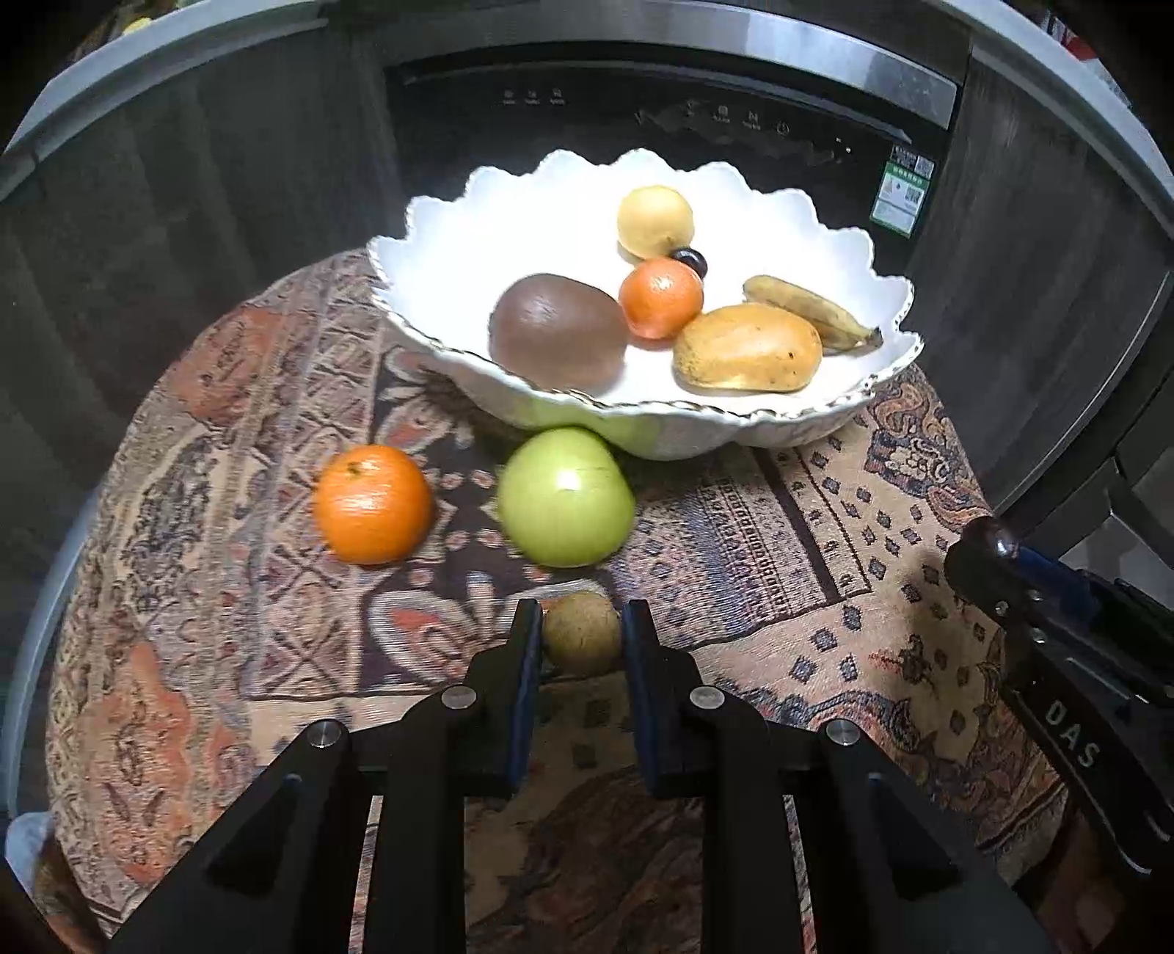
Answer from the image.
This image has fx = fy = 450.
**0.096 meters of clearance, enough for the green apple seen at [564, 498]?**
yep

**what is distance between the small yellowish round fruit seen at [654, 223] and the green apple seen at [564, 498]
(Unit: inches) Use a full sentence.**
Taking depth into account, the small yellowish round fruit seen at [654, 223] and the green apple seen at [564, 498] are 8.2 inches apart.

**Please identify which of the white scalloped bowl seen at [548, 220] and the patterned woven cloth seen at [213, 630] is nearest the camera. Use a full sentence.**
The nearer to the camera, of the white scalloped bowl seen at [548, 220] and the patterned woven cloth seen at [213, 630], is the patterned woven cloth.

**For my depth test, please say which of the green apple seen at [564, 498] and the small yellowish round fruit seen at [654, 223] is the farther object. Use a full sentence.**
Looking at the green apple seen at [564, 498] and the small yellowish round fruit seen at [654, 223], the one further back is the small yellowish round fruit.

